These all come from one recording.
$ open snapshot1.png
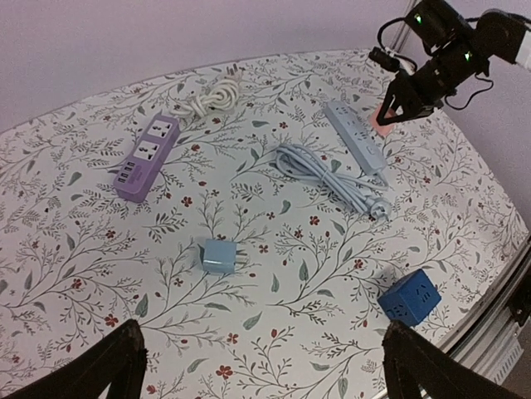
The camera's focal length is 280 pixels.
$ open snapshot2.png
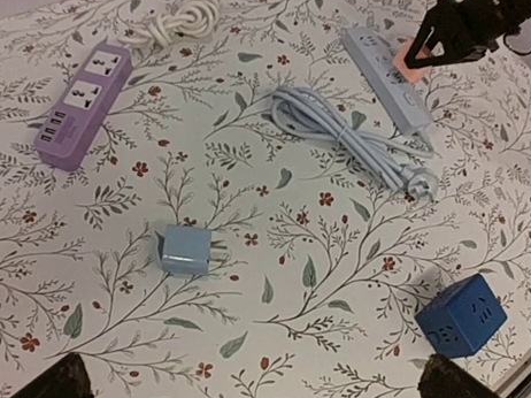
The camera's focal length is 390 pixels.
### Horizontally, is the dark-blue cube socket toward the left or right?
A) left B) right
B

